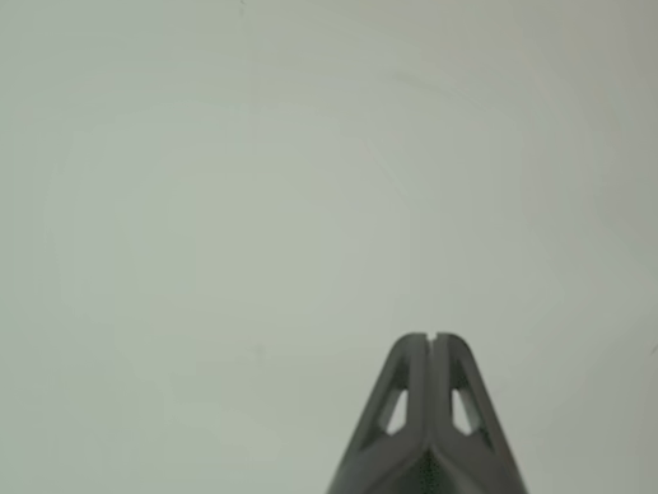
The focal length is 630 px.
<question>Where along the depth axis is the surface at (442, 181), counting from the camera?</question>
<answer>~552 millimeters</answer>
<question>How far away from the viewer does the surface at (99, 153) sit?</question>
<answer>~579 millimeters</answer>
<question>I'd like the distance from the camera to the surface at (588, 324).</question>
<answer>~587 millimeters</answer>
